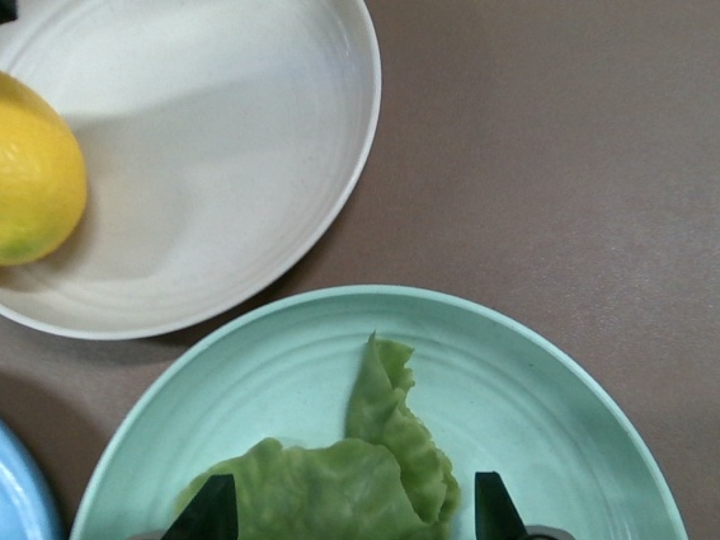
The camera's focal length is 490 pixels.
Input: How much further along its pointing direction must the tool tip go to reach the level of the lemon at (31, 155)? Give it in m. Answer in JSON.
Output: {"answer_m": 0.009}
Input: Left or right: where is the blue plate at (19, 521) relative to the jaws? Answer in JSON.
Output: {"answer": "left"}
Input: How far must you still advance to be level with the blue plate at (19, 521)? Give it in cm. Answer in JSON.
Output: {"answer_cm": 1.4}
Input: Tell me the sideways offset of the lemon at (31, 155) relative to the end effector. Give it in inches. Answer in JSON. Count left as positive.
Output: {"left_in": 4.2}
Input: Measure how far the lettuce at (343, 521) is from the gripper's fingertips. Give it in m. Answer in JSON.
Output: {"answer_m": 0.012}
